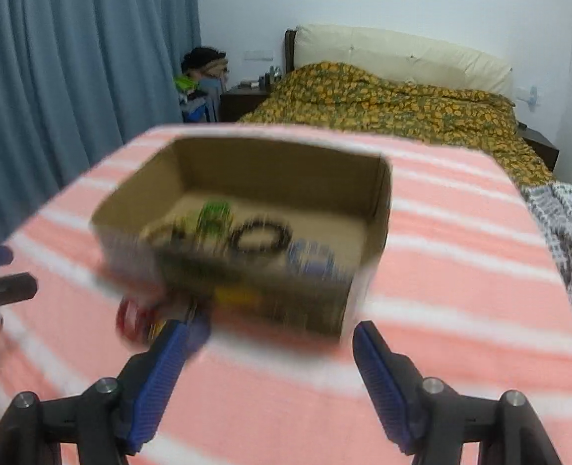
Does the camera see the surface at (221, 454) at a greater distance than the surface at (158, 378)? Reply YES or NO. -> YES
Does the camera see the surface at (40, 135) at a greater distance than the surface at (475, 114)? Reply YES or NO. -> NO
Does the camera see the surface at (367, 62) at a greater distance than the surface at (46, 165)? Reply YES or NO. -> YES
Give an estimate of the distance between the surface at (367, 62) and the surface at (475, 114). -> 32.2 inches
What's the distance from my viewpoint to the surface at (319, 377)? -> 9.1 inches
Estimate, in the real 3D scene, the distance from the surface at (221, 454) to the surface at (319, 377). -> 4.0 inches
